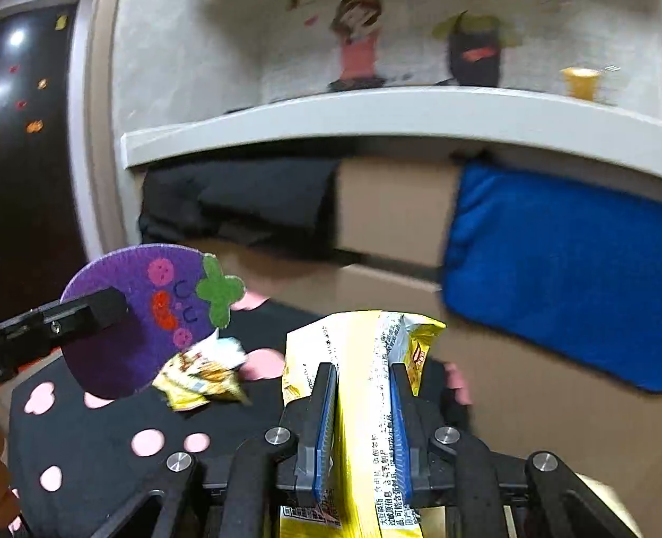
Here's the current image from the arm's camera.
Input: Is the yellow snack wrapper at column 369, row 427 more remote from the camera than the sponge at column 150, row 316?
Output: no
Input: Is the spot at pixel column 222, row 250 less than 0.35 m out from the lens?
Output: no
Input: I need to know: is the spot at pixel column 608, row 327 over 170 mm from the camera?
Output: yes
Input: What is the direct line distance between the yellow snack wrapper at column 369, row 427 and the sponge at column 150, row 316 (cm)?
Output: roughly 12.1 cm
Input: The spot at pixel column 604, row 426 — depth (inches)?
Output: The depth is 11.2 in.
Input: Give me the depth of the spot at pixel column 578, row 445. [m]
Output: Close to 0.314 m.
